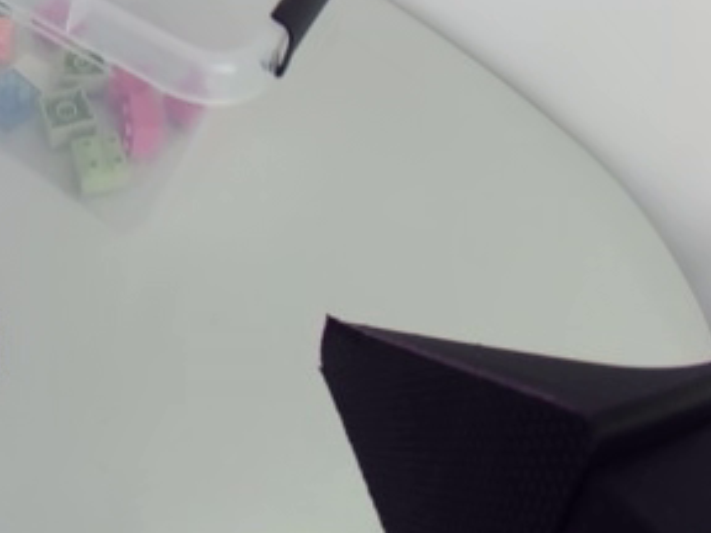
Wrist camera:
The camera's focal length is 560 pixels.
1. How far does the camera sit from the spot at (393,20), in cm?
56.8 cm, roughly.
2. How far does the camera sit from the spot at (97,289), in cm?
30.2 cm, roughly.
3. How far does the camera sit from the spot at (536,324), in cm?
45.9 cm, roughly.
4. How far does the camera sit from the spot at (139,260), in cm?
32.3 cm, roughly.
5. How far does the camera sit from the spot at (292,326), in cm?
35.3 cm, roughly.
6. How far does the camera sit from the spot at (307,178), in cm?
41.2 cm, roughly.
